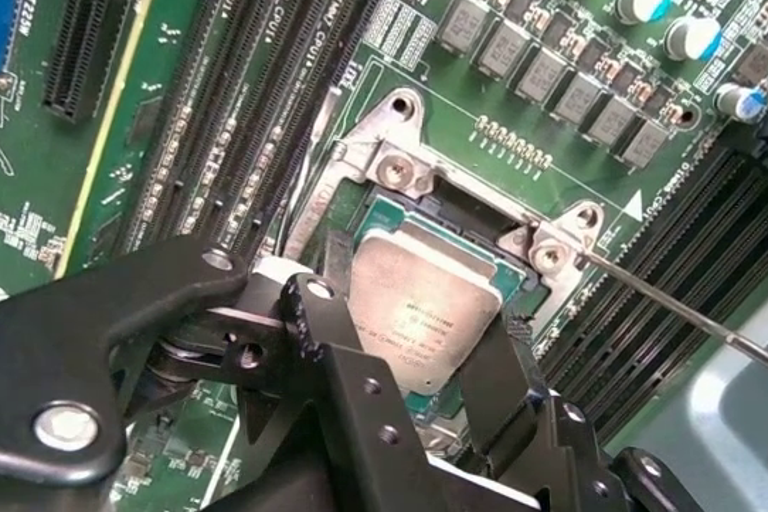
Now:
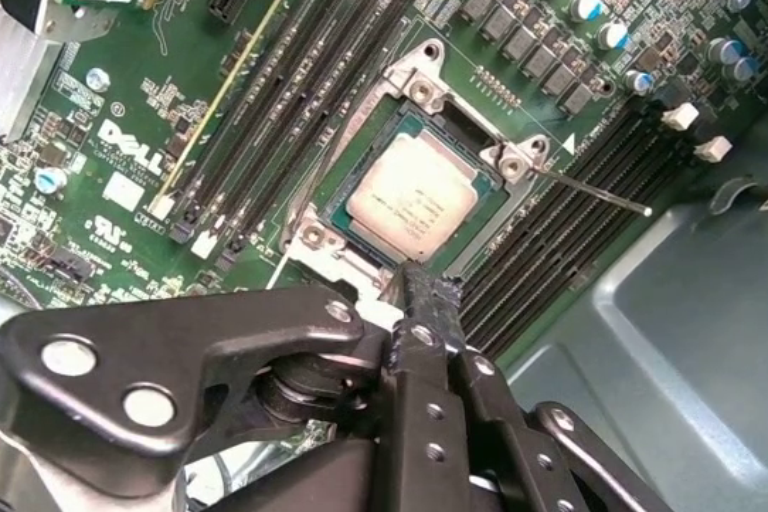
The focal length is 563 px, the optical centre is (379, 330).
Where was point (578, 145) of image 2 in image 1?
[648, 206]
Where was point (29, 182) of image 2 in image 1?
out of view
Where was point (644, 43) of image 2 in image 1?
[744, 38]
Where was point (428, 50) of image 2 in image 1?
[398, 105]
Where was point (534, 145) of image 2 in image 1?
[581, 216]
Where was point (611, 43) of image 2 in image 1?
[692, 52]
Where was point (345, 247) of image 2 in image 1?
hidden
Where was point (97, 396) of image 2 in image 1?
on the gripper
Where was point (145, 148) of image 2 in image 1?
hidden
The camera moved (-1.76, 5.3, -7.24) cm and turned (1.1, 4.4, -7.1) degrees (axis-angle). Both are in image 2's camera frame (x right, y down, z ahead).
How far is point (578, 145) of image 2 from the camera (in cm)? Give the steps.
Match in image 1: (648, 206)
Lens distortion: small
Without the rotation = (648, 206) rotated by (-1.1, -4.4, 7.1) degrees = (608, 251)
Disparity in y = 251 − 145 = 106 px
Pixels from centre = 251 − 330 = -79 px
Depth = (focal length × move down − pixels from centre × move ahead) / disparity = (563 × 5.3 − (-79) × (-7.24)) / 106 = (2983.9 − 571.96) / 106 = 2411.94 / 106 = 22.8 cm
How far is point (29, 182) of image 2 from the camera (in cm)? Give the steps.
Match in image 1: out of view, so can't triangulate
Depth by eye ≈ 22.2 cm
